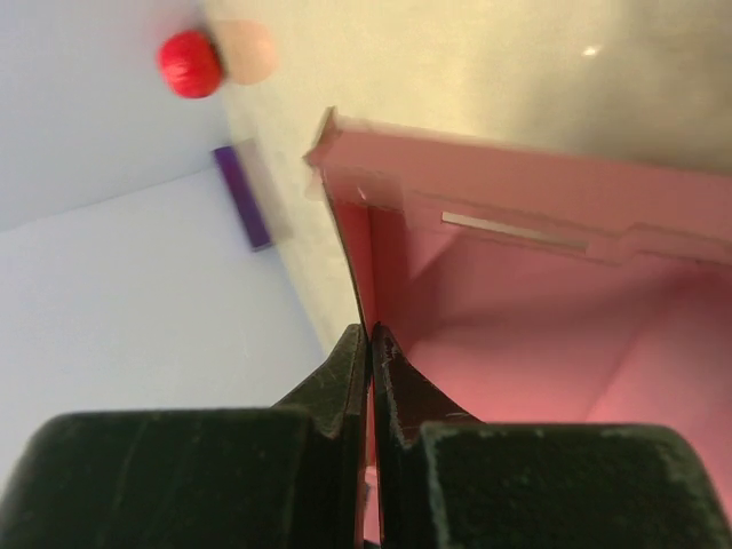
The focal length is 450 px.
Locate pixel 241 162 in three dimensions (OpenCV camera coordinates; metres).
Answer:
(-0.235, -0.209, 0.791)

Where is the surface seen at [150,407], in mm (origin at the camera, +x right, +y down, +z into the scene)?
(-368, 206, 730)

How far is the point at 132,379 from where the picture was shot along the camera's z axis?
2.416 ft

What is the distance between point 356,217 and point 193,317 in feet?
2.411

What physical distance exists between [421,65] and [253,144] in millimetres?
478

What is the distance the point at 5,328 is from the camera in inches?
28.40

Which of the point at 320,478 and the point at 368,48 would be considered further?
the point at 368,48

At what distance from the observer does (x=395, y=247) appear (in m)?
0.135

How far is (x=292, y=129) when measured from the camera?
37.3cm

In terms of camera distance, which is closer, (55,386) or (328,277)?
(328,277)

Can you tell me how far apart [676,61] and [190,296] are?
2.630 ft

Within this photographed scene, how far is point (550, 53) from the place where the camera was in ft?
0.363

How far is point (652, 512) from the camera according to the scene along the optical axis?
29 millimetres

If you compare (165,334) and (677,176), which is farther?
(165,334)

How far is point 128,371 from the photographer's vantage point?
0.738 meters

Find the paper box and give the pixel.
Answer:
[515,379]

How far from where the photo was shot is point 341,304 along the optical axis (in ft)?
1.538

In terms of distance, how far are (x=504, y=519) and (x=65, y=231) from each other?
93.4cm
